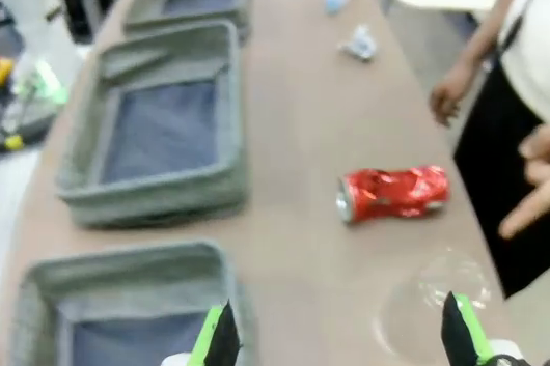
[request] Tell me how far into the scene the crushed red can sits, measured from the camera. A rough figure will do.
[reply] 0.40 meters.
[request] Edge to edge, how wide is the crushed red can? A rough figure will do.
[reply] 0.05 meters.
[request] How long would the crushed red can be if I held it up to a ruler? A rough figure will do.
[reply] 0.13 meters.
